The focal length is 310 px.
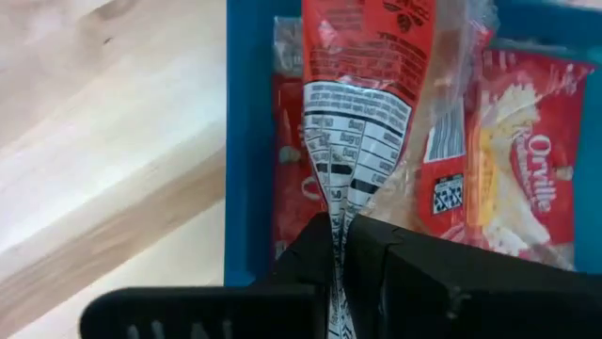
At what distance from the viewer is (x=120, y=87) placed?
0.169 m

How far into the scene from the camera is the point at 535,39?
17.8cm

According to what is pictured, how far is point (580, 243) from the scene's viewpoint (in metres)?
0.204

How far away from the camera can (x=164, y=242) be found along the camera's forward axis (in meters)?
0.180

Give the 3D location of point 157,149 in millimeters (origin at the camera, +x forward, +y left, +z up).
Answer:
(176, 85, 13)

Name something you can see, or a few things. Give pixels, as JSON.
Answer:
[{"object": "flat red plastic popcorn bag", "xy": [363, 85]}]

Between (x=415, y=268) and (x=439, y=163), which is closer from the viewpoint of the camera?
(x=415, y=268)

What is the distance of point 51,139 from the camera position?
163mm

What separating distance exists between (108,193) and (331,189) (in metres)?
0.139

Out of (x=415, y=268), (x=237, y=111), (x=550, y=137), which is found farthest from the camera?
(x=550, y=137)

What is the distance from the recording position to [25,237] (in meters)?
0.163

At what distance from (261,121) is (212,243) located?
8.7 centimetres

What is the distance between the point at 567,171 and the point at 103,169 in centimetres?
28.7

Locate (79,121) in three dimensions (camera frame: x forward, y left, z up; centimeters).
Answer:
(16.6, 12.3, 2.8)

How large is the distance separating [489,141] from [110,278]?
23.8 centimetres

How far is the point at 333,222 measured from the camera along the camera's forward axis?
9.3 cm

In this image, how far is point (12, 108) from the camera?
0.519ft

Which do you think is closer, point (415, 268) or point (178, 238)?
point (415, 268)
